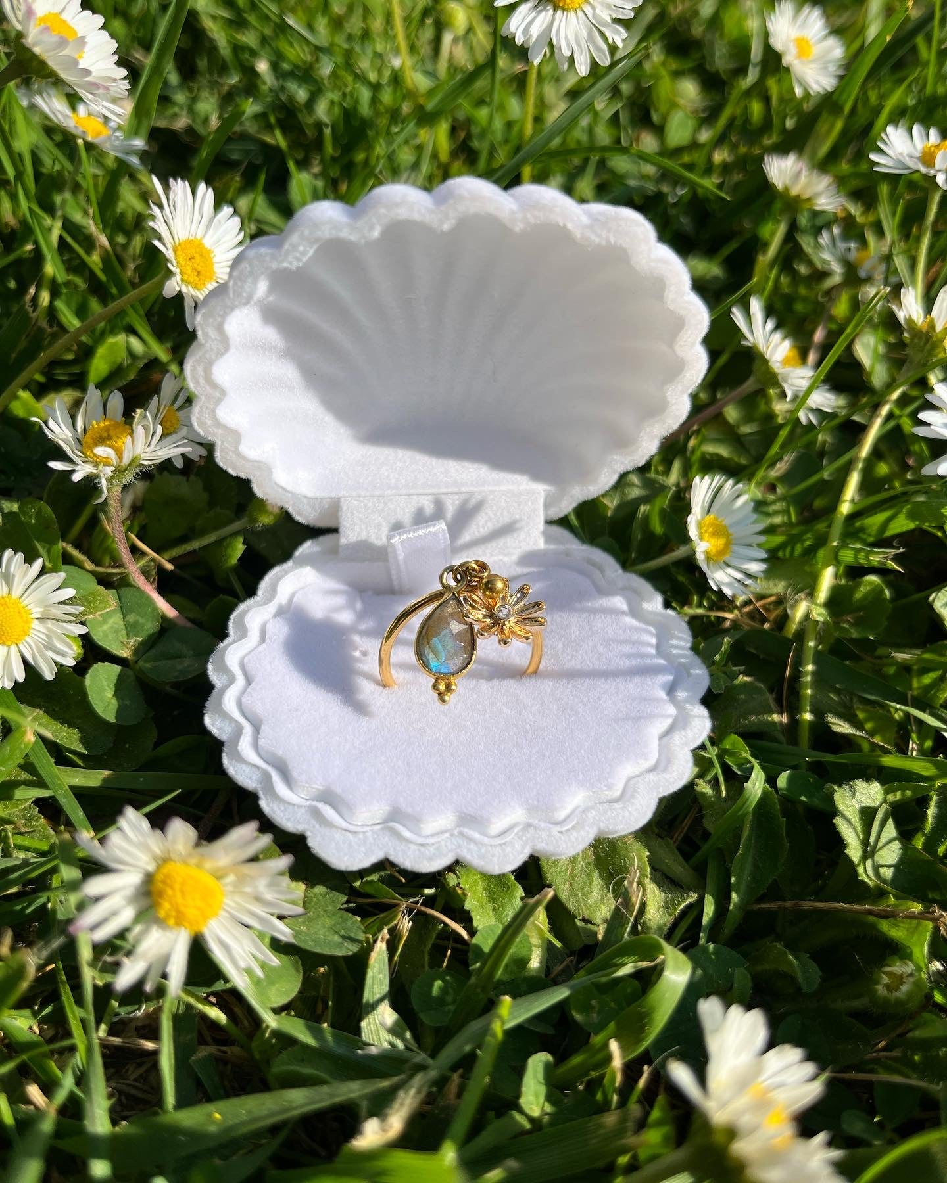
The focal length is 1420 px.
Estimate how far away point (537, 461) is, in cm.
18.7
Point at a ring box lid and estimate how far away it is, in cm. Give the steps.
Pixel: (445, 351)
Edges: (186, 372), (704, 326)
Apparent span = sqrt((704 - 186)**2 + (372 - 326)**2) = 520 px
True span ~ 6.4 cm
Distance from the camera = focal length * true span / apparent span = 1420 * 6.4 / 520 = 17.5 cm
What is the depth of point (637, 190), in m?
0.229
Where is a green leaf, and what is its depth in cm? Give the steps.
Pixel: (220, 1123)
Edges: (64, 1149), (388, 1082)
Apparent span = sqrt((388 - 64)**2 + (1149 - 1082)**2) = 331 px
True span ~ 3.2 cm
Distance from the camera = focal length * true span / apparent span = 1420 * 3.2 / 331 = 13.7 cm
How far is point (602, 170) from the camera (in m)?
0.235
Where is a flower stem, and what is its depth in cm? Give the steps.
Pixel: (831, 563)
Edges: (799, 744), (899, 386)
Apparent span = sqrt((899 - 799)**2 + (744 - 386)**2) = 372 px
True span ~ 5.1 cm
Distance from the camera = focal length * true span / apparent span = 1420 * 5.1 / 372 = 19.5 cm
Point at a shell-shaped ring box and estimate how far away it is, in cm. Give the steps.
Pixel: (442, 472)
Edges: (446, 183), (451, 860)
Apparent span = sqrt((451 - 446)**2 + (860 - 183)**2) = 677 px
True span ~ 8.2 cm
Distance from the camera = focal length * true span / apparent span = 1420 * 8.2 / 677 = 17.2 cm
